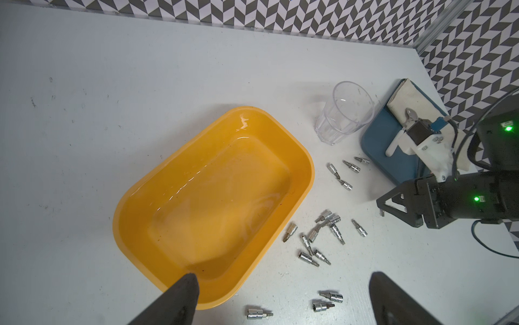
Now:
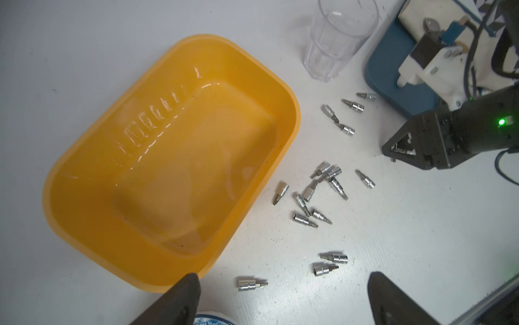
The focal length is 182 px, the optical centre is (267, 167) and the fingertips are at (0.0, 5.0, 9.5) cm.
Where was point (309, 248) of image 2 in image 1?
[310, 285]
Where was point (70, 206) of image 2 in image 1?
[129, 224]
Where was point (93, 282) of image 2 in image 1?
[120, 296]
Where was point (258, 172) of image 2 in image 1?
[273, 212]
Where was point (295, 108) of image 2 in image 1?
[311, 167]
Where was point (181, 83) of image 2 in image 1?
[224, 135]
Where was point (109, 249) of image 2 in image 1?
[153, 265]
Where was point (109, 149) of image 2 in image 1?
[162, 181]
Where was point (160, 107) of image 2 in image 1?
[204, 152]
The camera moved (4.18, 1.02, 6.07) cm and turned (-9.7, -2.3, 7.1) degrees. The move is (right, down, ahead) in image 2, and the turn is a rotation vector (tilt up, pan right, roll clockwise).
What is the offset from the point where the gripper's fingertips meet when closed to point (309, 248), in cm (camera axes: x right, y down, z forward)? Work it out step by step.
Match in image 1: (310, 285)
Lens distortion: small
Corrected for the turn = (310, 285) rotated by (9.7, 2.3, -7.1) degrees = (325, 240)
Shift in x = 325 - 309 = 16 px
Pixels from centre = 325 - 267 = 58 px
Depth = (focal length * move right - pixels from centre * move ahead) / shift = (182 * 4.18 - 58 * 6.07) / 16 = (760.76 - 352.06) / 16 = 408.7 / 16 = 25.5 cm
Right of the camera: about 5.9 cm
Down from the camera: about 10.6 cm
Offset = (right, down, depth) - fingertips = (5.9, 10.6, 25.5) - (0.0, 5.0, 9.5) = (5.9, 5.6, 16.0) cm
Between the fingers? no
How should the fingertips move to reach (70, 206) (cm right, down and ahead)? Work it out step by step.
Match in image 1: (129, 224)
Lens distortion: small
Corrected for the turn = (129, 224) rotated by (9.7, 2.3, -7.1) degrees = (151, 205)
Shift in x = 151 - 70 = 81 px
Pixels from centre = 151 - 267 = -116 px
Depth = (focal length * move right - pixels from centre * move ahead) / shift = (182 * 4.18 - (-116) * 6.07) / 81 = (760.76 - (-704.12)) / 81 = 1464.88 / 81 = 18.1 cm
Right of the camera: about -19.7 cm
Down from the camera: about 3.6 cm
Offset = (right, down, depth) - fingertips = (-19.7, 3.6, 18.1) - (0.0, 5.0, 9.5) = (-19.7, -1.4, 8.6) cm
Between the fingers? no
